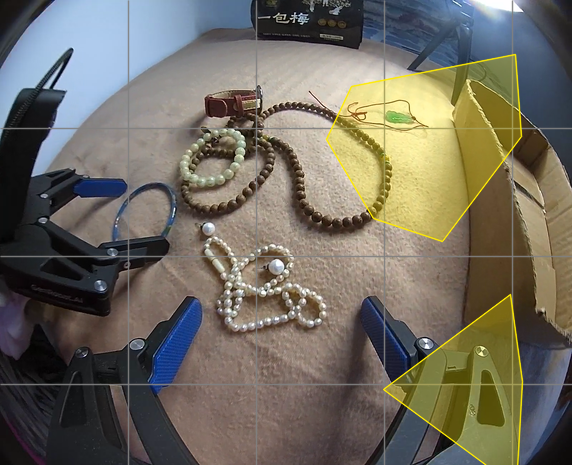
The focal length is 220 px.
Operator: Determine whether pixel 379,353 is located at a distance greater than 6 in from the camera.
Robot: No.
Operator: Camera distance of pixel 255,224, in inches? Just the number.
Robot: 5.6
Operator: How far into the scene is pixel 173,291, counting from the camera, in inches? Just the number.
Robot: 5.0
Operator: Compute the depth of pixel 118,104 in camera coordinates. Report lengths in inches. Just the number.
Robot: 11.2
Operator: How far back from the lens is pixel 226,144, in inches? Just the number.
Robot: 6.9
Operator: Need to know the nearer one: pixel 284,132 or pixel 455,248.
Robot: pixel 455,248
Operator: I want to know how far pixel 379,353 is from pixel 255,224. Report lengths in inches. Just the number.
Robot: 4.1
